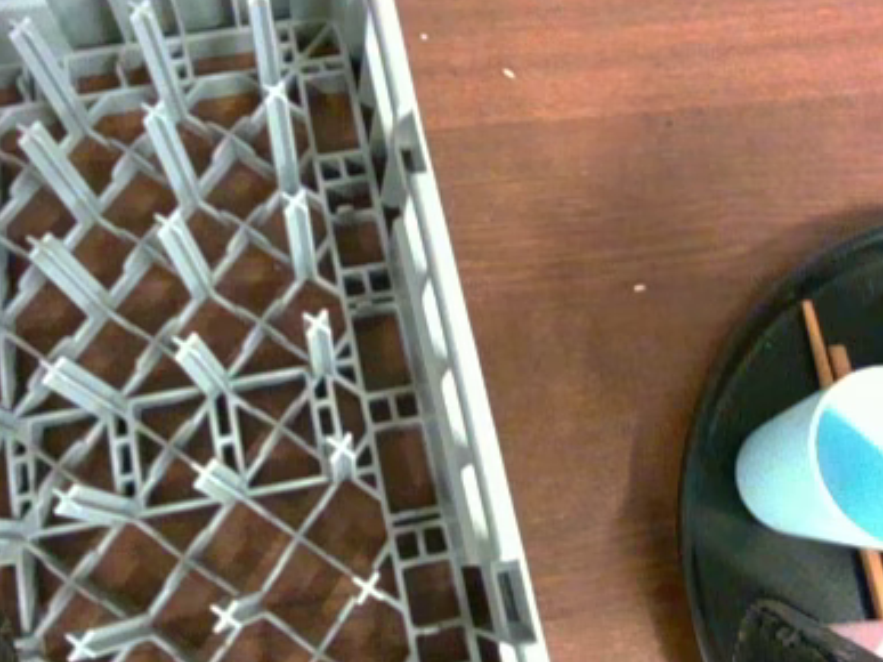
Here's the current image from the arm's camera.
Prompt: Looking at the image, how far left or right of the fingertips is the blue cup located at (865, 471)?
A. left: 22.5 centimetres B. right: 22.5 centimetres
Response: B

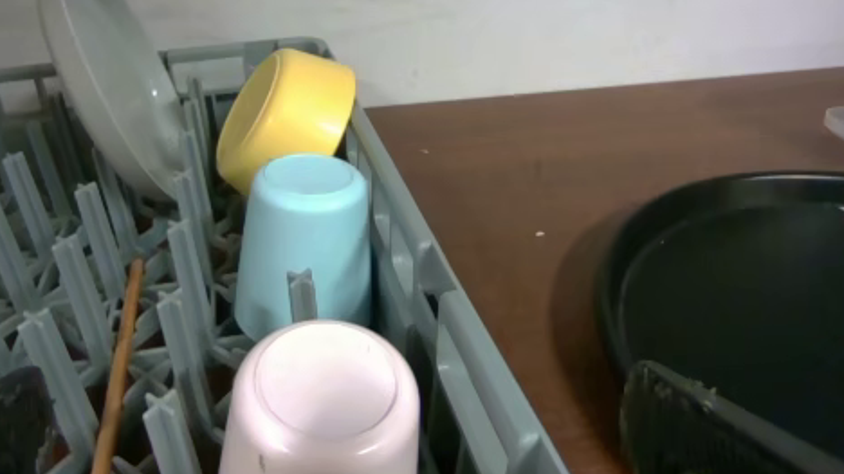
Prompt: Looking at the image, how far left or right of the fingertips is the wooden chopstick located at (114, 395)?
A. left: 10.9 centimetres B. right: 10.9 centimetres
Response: A

